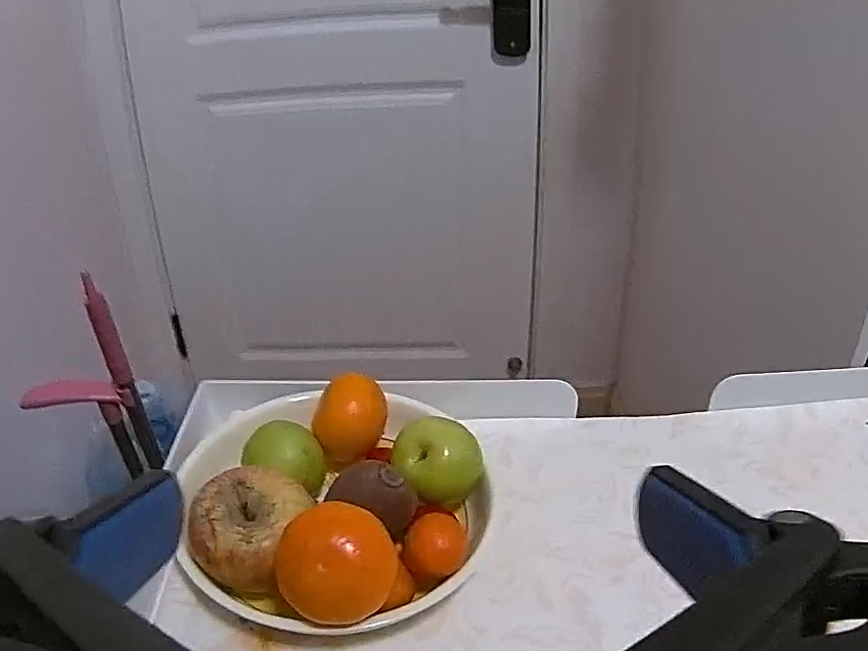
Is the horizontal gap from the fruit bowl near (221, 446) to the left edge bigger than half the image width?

no

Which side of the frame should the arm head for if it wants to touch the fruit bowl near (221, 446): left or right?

left

